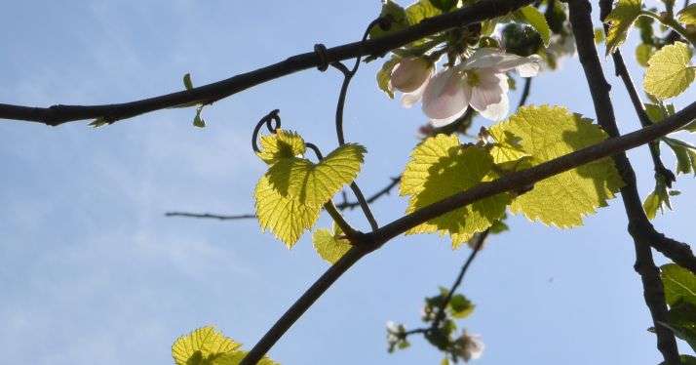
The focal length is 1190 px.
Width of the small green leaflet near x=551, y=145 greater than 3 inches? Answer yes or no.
No.
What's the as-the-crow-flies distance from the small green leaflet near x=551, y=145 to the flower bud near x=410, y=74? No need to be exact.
3 inches.
